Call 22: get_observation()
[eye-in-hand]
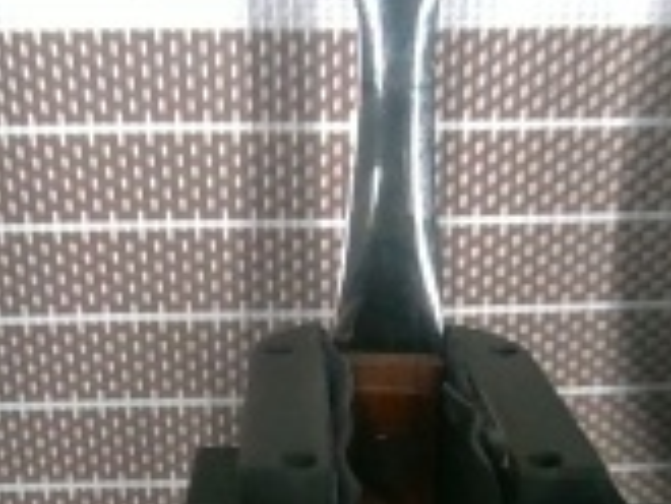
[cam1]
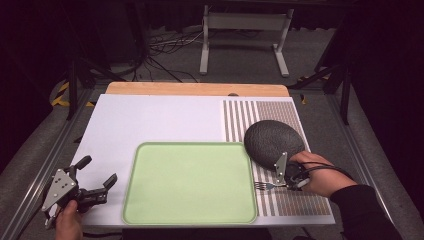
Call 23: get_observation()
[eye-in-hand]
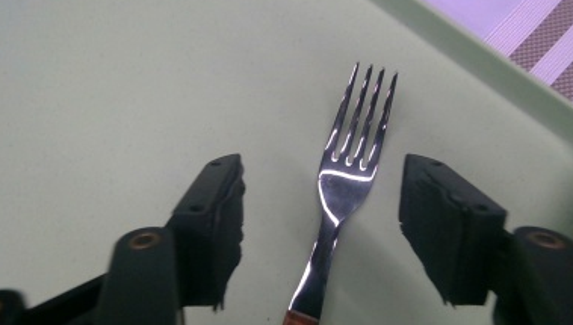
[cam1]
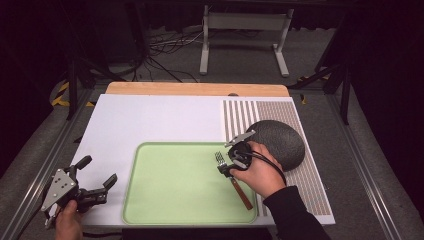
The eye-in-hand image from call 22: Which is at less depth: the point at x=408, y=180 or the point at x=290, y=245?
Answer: point at x=408, y=180
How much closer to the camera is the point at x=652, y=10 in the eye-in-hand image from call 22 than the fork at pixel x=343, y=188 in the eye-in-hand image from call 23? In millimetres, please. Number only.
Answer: 29
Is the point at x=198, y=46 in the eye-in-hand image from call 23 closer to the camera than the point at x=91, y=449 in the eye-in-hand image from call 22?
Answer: no
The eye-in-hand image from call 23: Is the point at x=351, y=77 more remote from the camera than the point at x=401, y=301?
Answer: yes
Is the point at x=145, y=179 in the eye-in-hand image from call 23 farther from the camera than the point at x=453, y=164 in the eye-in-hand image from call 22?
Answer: yes
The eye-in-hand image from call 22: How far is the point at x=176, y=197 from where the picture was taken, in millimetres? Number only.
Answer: 119
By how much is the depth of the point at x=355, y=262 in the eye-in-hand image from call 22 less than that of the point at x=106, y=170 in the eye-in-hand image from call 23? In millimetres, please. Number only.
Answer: 69
